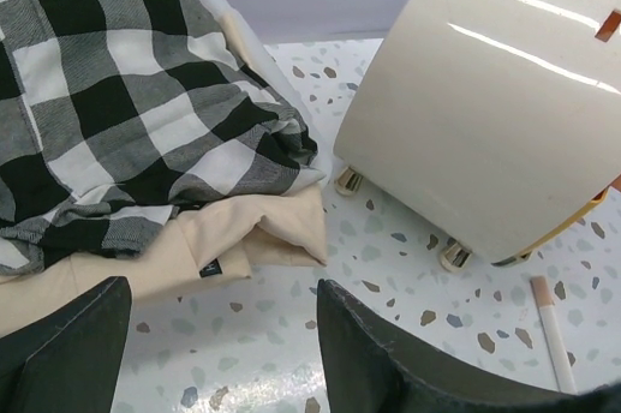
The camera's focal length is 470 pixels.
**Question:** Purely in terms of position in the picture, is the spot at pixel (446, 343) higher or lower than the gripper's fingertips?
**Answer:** lower

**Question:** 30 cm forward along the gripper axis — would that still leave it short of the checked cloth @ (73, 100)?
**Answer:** no

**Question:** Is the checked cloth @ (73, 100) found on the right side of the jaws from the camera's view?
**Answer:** no

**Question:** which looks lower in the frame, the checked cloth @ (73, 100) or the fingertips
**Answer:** the fingertips

